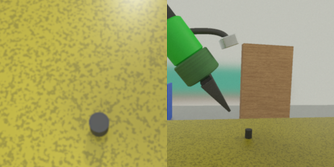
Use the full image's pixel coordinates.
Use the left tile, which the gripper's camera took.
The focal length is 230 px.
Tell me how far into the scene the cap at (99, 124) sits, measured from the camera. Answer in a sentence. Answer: From where the picture was taken, the cap at (99, 124) is about 0.199 metres away.
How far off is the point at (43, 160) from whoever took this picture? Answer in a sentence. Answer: Looking through the camera, the point at (43, 160) is about 0.211 metres away.
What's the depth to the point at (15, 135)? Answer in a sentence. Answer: The range from the camera to the point at (15, 135) is 0.222 metres.
